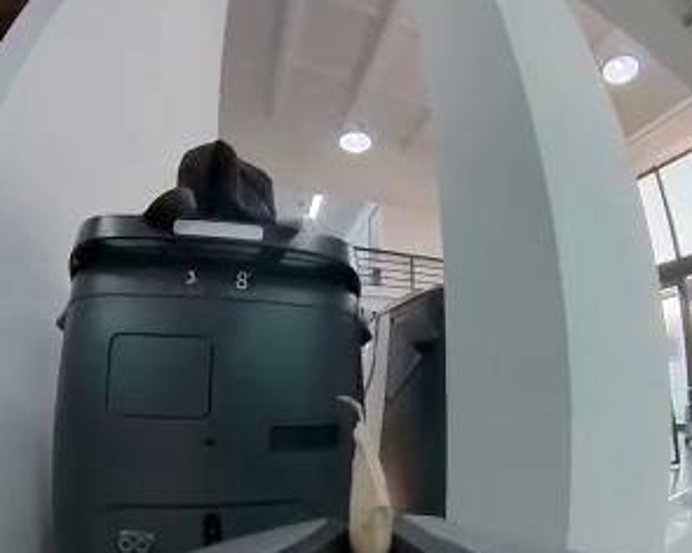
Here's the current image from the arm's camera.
What's the depth of the thin tan toothbrush near [369, 542] in this frame?
A) 0.049 m
B) 0.138 m
C) 0.082 m
Answer: C
Could you work out the distance between the spot at pixel [200, 90] and the thin tan toothbrush near [369, 542]?
A) 2.558 m
B) 5.324 m
Answer: A
Give an estimate of the distance between the spot at pixel [498, 453] and the spot at pixel [137, 298].
A) 2.555 m
B) 0.556 m
C) 0.260 m
D) 1.192 m
Answer: B
Compute the norm of the vector from the spot at pixel [510, 472] to the spot at pixel [338, 261].
A) 0.411 m
B) 0.868 m
C) 0.195 m
D) 1.832 m
Answer: A
From this vantage point, how far off is the spot at pixel [498, 453]?
A) 0.174 m
B) 0.083 m
C) 0.367 m
D) 0.039 m
Answer: C
For this image, determine the depth of the spot at pixel [338, 261].
A) 0.600 m
B) 1.077 m
Answer: A
Give me the depth of the spot at pixel [475, 465].
A) 0.408 m
B) 0.866 m
C) 0.090 m
D) 0.192 m
Answer: A
